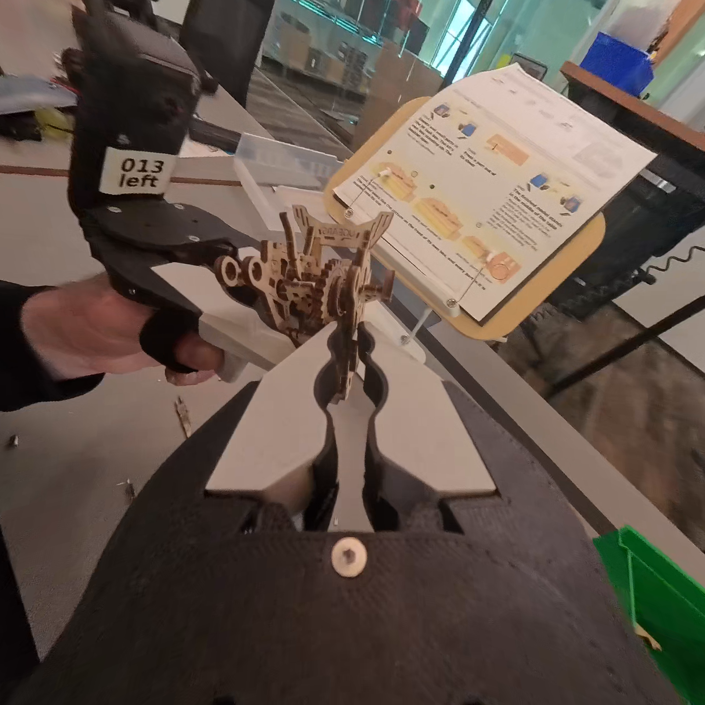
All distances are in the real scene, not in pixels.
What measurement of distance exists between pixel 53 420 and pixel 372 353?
1.160ft

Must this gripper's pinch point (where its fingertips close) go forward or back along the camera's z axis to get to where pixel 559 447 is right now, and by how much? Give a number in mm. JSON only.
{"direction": "forward", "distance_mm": 410}

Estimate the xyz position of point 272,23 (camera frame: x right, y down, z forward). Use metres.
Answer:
(-1.046, -4.305, 3.873)

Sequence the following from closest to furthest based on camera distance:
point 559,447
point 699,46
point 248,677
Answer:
point 248,677
point 559,447
point 699,46

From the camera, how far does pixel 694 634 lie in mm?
363

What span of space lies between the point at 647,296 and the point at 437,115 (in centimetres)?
439.9

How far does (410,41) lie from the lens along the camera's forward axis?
13.735 feet

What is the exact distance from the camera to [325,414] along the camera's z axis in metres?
0.08

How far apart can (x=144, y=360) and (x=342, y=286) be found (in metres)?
0.17

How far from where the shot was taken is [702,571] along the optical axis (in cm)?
50.8

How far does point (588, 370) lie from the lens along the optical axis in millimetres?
1770

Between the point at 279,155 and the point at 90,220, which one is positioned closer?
the point at 90,220

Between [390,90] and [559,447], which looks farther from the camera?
[390,90]

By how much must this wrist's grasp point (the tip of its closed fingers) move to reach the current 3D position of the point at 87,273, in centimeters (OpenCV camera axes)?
(-36.0, -9.3, 24.8)

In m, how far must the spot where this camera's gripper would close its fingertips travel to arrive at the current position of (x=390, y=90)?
3.75

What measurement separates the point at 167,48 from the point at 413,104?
0.42 meters

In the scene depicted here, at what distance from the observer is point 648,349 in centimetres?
326.7

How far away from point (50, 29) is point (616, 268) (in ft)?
8.61

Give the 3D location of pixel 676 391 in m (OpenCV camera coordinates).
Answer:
(3.087, 0.376, 2.821)

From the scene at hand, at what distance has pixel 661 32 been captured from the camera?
104.1cm

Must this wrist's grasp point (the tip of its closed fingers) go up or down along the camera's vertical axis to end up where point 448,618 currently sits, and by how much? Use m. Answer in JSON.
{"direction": "down", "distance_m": 0.053}

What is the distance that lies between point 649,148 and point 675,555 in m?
1.46

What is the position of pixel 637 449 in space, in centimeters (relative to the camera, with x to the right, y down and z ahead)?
(187.5, 64.1, 194.5)

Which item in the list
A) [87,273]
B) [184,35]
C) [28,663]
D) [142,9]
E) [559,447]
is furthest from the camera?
[184,35]

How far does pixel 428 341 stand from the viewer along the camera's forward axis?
609 mm

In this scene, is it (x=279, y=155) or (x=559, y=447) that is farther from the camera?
(x=279, y=155)

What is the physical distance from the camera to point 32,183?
1.500ft
